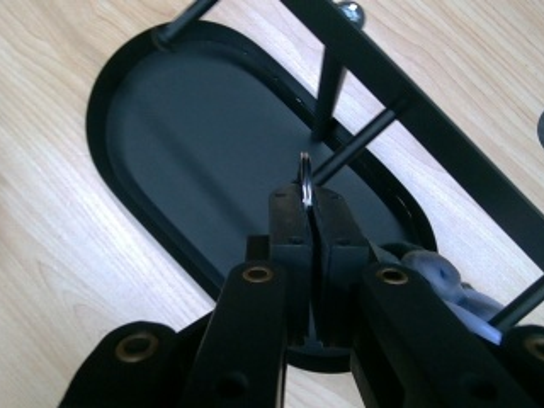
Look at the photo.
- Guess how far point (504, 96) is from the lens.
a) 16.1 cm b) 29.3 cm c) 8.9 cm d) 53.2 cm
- b
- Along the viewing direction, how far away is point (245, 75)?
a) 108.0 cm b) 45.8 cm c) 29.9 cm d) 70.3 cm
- c
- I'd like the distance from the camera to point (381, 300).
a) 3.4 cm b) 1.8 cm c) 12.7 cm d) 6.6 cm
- d
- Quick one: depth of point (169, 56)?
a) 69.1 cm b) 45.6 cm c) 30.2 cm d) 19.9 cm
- c
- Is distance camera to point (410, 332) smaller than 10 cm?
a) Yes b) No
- a
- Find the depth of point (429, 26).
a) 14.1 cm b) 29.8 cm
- b
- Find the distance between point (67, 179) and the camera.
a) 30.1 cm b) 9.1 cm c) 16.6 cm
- a
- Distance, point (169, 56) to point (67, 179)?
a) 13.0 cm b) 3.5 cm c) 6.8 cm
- a
